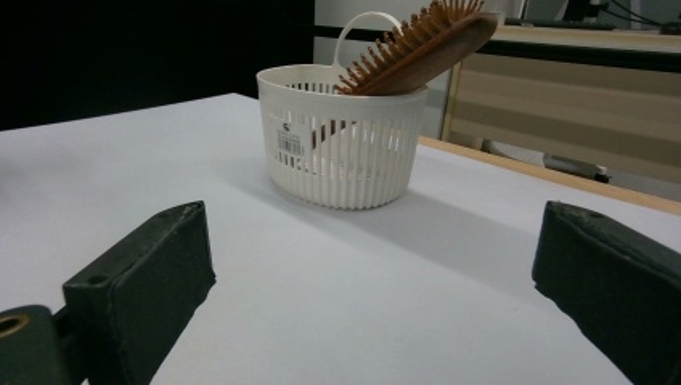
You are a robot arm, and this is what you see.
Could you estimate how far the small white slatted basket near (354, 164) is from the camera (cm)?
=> 28.1 cm
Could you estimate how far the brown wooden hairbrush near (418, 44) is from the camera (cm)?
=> 23.5 cm
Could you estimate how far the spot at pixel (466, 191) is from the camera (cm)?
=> 34.7 cm
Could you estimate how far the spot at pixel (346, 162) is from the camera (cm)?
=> 27.9 cm
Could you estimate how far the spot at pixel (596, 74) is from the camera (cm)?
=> 112.9 cm
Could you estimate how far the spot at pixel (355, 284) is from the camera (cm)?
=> 22.3 cm
